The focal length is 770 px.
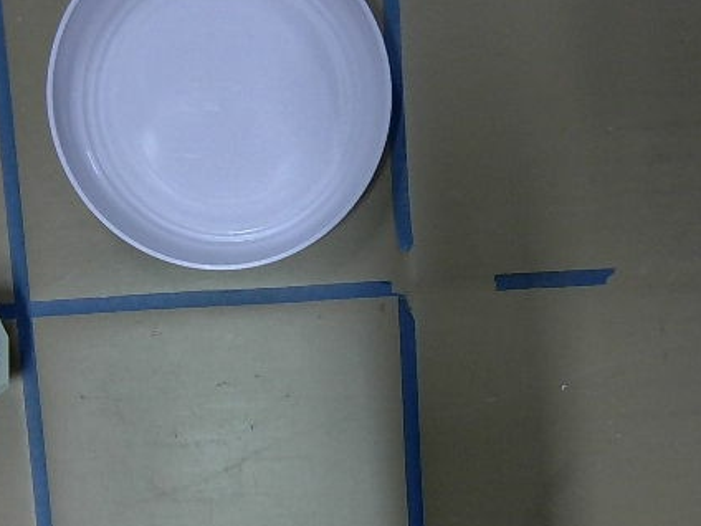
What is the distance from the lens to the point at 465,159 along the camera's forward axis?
0.46 meters

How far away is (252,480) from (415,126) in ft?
0.79

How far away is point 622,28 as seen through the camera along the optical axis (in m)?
0.46

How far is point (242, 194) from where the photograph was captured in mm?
462

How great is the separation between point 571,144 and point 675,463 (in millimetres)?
208

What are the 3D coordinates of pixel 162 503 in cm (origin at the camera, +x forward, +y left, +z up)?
(47.8, 11.9, -15.2)

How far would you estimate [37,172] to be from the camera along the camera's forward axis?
0.47 meters

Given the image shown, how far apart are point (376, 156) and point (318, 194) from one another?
1.60 inches

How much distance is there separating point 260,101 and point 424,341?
0.17 m

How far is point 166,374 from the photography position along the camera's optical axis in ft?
1.55

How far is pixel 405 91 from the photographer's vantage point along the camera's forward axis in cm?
46.2

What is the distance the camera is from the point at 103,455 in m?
0.48

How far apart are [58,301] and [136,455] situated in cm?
10.7

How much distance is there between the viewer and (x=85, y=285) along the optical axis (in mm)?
472

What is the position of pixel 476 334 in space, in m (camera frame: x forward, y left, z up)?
(0.469, -0.078, -0.044)

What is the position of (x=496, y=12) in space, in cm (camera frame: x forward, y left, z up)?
(45.8, -8.6, 14.7)

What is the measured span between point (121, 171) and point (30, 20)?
0.10 meters

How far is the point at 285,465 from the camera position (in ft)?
1.56
